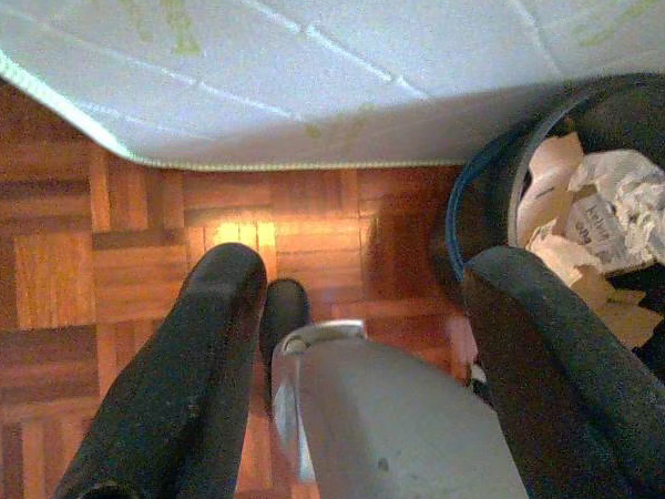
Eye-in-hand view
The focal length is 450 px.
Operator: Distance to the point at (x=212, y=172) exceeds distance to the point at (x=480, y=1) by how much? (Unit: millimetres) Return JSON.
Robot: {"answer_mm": 362}
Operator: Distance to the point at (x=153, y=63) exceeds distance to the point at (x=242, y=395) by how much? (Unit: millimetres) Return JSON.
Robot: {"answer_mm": 210}
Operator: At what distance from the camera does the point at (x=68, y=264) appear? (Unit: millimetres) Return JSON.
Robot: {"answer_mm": 591}
